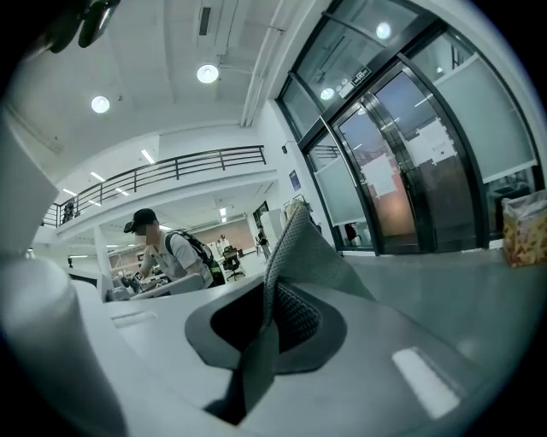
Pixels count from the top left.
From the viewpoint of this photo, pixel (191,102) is 307 centimetres away.
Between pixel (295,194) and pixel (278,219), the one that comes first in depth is pixel (295,194).
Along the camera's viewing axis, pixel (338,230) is 261 centimetres out.
